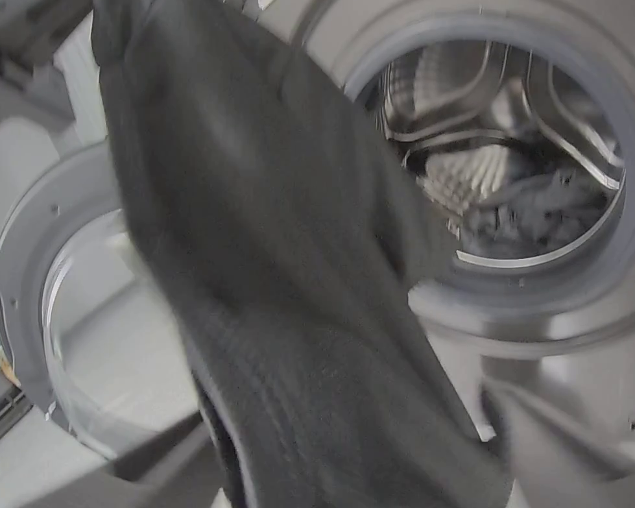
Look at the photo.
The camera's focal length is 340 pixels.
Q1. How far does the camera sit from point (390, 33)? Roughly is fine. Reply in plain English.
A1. Point (390, 33) sits about 10 in away.

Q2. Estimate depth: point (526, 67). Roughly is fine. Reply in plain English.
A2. Approximately 15 in.

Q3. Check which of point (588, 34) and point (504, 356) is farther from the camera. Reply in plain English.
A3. That would be point (504, 356).

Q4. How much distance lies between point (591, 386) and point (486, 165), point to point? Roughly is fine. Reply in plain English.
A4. Roughly 16 in in a straight line.

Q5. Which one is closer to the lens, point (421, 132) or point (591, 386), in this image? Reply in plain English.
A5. Going with point (591, 386).

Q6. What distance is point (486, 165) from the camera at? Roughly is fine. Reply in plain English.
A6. 21 in from the camera.

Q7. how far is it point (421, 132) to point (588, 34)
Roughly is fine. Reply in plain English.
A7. Roughly 17 in.

